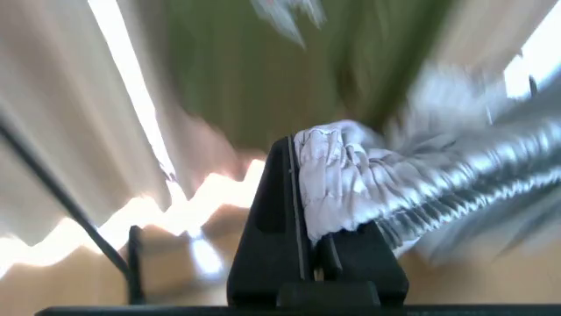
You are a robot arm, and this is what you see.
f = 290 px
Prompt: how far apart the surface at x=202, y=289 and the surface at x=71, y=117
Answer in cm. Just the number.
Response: 57.4

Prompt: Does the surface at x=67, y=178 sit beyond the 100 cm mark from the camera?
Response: No

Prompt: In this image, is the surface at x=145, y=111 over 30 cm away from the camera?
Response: Yes

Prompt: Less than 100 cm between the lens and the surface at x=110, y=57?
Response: Yes

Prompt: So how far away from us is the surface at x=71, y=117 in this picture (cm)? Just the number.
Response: 63.5

